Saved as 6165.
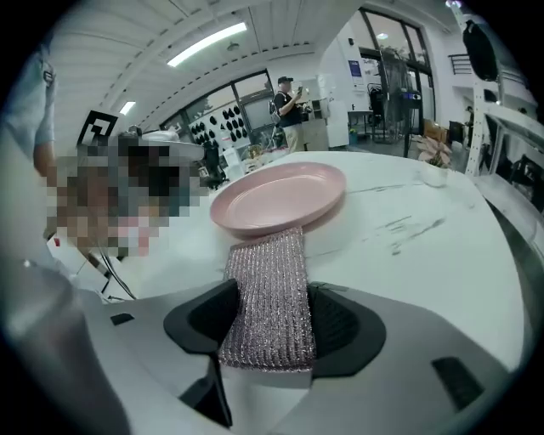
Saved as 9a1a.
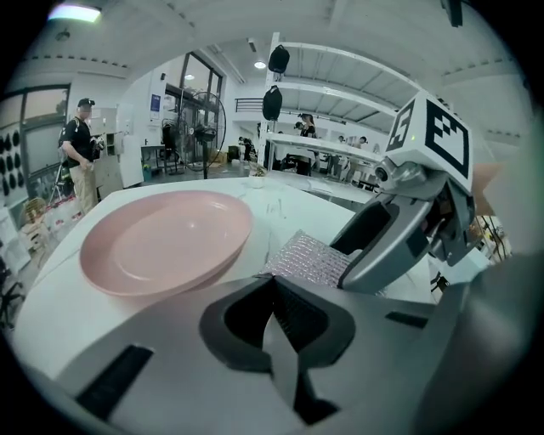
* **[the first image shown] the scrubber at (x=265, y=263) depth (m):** 0.127
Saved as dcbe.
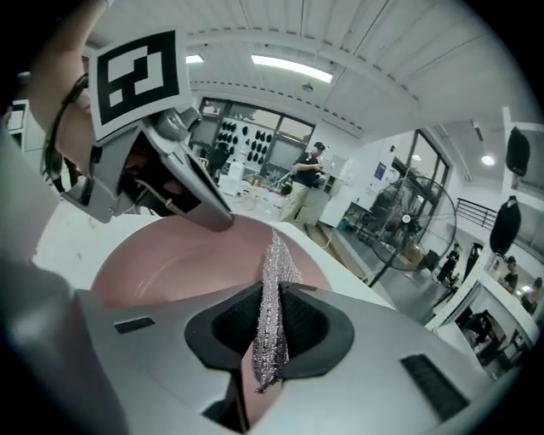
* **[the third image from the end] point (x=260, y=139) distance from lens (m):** 3.169
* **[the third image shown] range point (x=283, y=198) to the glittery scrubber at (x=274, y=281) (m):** 2.973
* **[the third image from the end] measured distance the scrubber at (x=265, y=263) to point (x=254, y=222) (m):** 0.086
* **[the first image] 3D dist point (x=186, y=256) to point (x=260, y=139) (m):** 3.755
